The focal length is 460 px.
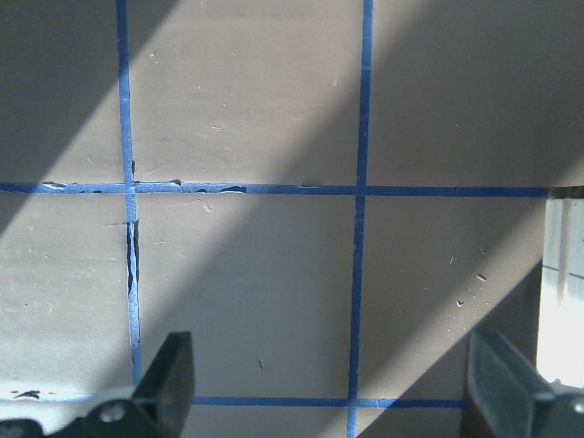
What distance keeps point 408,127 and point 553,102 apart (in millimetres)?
145

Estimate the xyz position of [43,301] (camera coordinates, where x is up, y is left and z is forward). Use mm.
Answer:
(-89, 265, 494)

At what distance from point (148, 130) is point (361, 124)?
21.4cm

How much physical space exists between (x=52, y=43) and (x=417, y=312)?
0.458 metres

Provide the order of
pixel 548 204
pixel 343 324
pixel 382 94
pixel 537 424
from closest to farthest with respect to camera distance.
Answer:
pixel 537 424 → pixel 548 204 → pixel 382 94 → pixel 343 324

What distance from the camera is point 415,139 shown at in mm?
459

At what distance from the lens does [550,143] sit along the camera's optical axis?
0.456 m

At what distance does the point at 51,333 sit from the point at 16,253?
3.67 inches

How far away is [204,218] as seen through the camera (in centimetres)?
47.6

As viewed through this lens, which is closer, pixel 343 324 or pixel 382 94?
pixel 382 94

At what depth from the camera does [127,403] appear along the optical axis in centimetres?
10.1

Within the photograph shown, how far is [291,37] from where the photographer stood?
1.471 feet

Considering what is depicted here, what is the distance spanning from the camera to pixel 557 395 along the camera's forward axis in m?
0.101

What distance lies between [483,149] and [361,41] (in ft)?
0.527

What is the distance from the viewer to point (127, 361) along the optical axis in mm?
503

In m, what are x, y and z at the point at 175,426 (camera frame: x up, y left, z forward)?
(-0.054, 0.030, 0.120)

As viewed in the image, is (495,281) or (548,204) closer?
(548,204)

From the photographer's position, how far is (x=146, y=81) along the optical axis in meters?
0.458

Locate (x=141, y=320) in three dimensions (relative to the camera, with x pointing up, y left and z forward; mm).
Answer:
(-109, 162, 495)

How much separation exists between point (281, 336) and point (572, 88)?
15.24 inches

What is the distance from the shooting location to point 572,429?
0.086 meters

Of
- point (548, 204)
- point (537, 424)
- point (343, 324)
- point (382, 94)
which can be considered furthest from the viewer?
point (343, 324)

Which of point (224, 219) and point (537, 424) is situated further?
point (224, 219)
